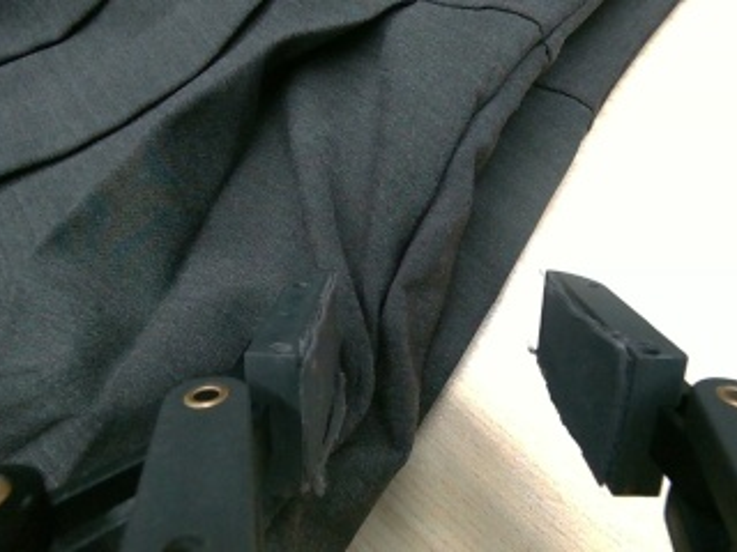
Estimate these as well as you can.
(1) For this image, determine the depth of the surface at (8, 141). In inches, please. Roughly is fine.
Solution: The camera is separated from the surface at (8, 141) by 7 inches.
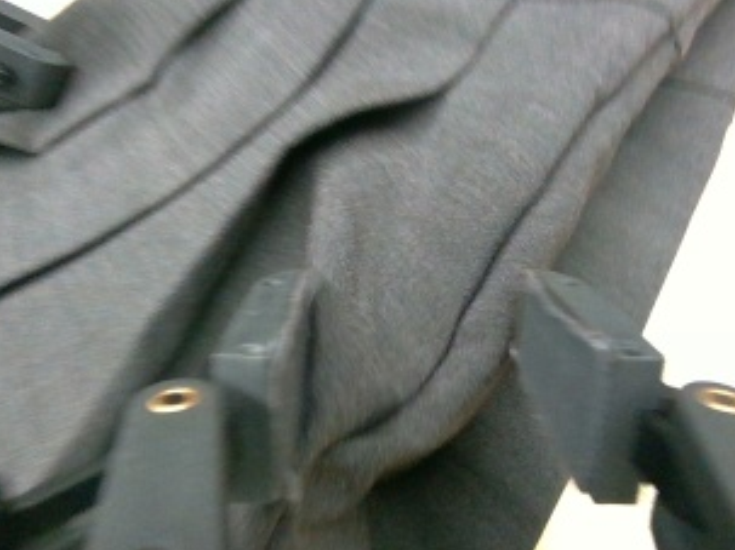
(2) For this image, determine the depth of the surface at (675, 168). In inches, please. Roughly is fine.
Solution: The camera is separated from the surface at (675, 168) by 6 inches.
